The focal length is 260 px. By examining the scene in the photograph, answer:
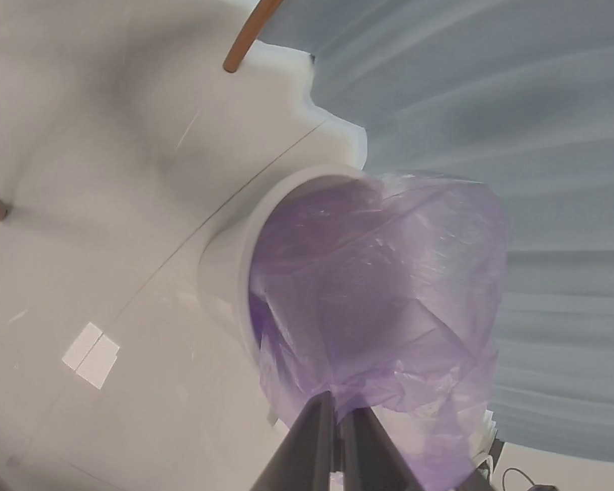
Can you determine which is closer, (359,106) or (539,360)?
(359,106)

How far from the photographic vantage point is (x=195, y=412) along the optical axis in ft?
1.12

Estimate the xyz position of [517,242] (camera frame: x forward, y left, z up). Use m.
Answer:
(0.407, -0.402, 0.010)

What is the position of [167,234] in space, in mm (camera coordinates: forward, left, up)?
(356, 201, 18)

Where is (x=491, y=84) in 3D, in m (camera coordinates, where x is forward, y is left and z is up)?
(0.321, -0.290, 0.268)

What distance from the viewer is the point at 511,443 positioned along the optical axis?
3.817 ft

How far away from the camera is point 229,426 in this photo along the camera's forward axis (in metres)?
0.37

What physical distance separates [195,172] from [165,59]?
20.7cm

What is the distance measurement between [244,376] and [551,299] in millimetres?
671

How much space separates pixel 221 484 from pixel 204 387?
0.19 metres

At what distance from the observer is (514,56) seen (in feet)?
0.85

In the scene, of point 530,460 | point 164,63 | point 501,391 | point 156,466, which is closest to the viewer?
point 156,466

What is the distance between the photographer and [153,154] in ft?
1.14

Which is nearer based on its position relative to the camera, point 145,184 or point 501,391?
point 145,184

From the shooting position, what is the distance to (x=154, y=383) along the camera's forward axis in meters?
0.32

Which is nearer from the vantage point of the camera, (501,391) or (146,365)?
(146,365)

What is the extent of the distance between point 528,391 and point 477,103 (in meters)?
1.05

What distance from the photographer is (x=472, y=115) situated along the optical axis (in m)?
0.36

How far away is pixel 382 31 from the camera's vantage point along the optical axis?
339 mm

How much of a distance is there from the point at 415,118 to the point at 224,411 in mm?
627

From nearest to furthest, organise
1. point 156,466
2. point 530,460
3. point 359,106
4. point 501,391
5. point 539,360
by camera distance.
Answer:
point 156,466 < point 359,106 < point 539,360 < point 501,391 < point 530,460

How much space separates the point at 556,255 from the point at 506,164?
25.0cm

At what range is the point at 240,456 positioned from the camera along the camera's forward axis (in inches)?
14.45
